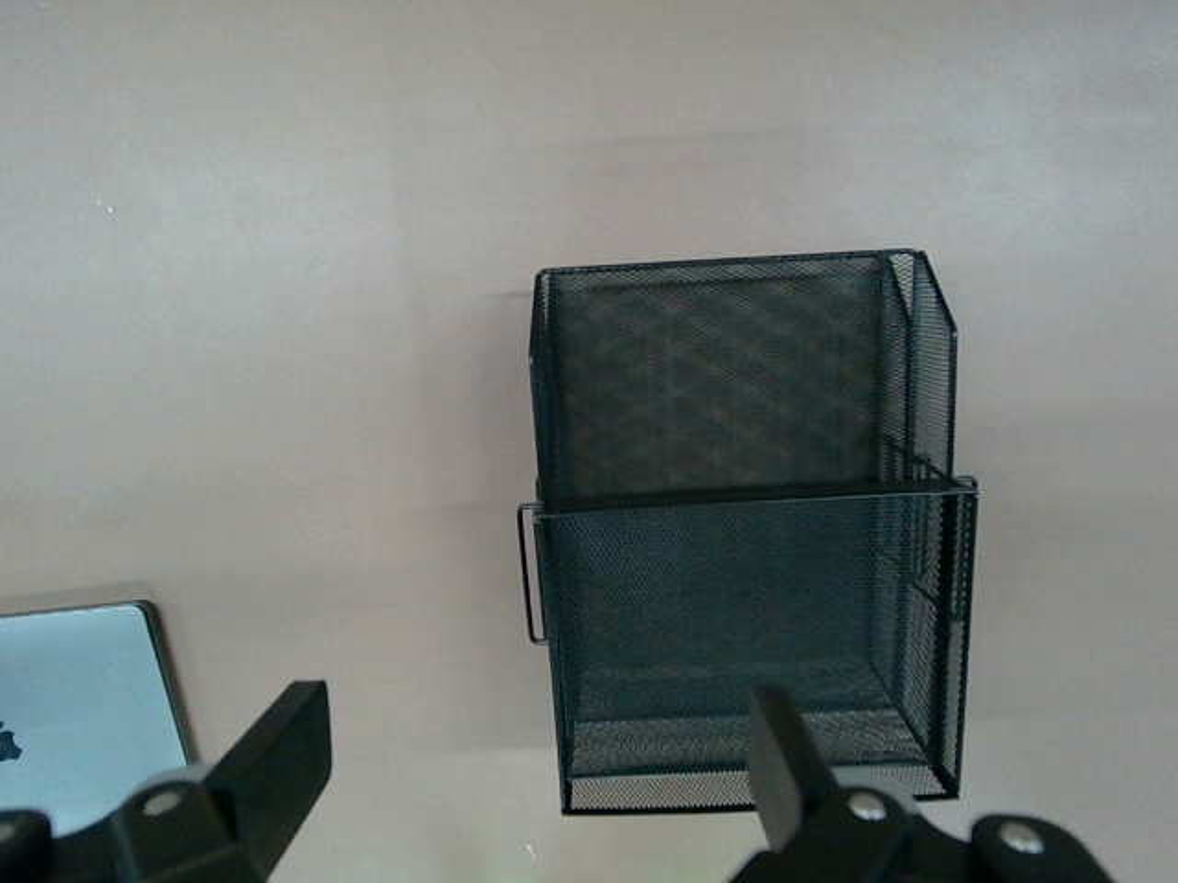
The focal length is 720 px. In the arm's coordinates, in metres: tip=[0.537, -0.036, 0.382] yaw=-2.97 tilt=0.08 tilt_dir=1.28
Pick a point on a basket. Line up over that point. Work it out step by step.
Basket: at (766, 569)
Going straight down, the gripper lands at: (591, 430)
Offset right in the picture: about 0.136 m
Offset up in the picture: about -0.113 m
Picture right, in the arm's axes = (cos(yaw), sin(yaw)) = (cos(-2.97), sin(-2.97)) = (-0.985, -0.171)
Picture up, in the arm's axes = (-sin(yaw), cos(yaw)) = (0.171, -0.985)
Move = offset right * picture right + offset up * picture up = 0.136 * (-0.985, -0.171) + (-0.113) * (0.171, -0.985) = (-0.153, 0.088) m
Goal = tip + move = (0.537, -0.036) + (-0.153, 0.088) = (0.384, 0.052) m
Distance to move = sqrt((-0.153)^2 + 0.088^2) = 0.177 m
Already lined up (within 0.02 m)? 0.177 >= 0.02, so no
